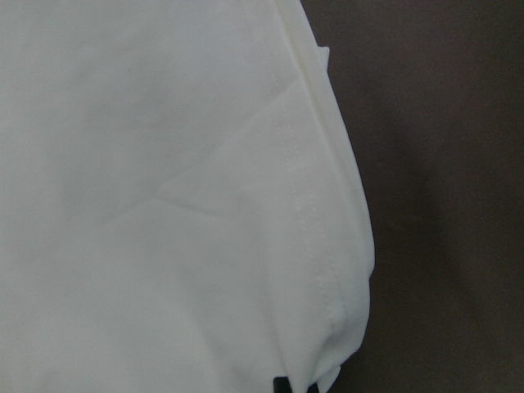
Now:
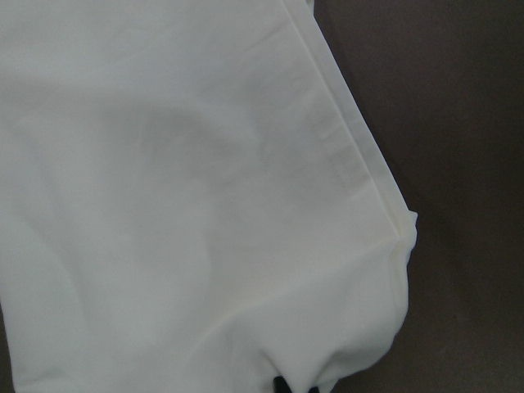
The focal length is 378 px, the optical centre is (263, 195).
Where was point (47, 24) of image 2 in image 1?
out of view
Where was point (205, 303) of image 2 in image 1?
[191, 365]
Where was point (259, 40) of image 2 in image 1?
[229, 37]
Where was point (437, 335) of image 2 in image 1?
[482, 375]
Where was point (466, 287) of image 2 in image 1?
[510, 313]
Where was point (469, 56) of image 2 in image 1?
[482, 37]
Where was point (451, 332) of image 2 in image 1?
[498, 369]
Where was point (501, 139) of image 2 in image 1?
out of view
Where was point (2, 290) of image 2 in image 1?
out of view
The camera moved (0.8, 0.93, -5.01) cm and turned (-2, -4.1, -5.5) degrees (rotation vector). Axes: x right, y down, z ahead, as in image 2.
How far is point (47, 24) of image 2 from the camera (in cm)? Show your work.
In image 1: out of view, so can't triangulate
Depth ≈ 31.1 cm
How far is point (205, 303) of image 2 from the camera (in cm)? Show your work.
In image 1: (191, 365)
Lens distortion: small
With the camera's turn undone = (191, 365) rotated by (2, 4.1, 5.5) degrees = (205, 341)
Disparity in y = 341 - 303 = 38 px
Pixels from centre = 341 - 195 = 146 px
Depth = (focal length · move down - pixels from centre · move ahead) / disparity = (378 · 0.93 - 146 · (-5.01)) / 38 = (351.54 - (-731.46)) / 38 = 1083 / 38 = 28.5 cm
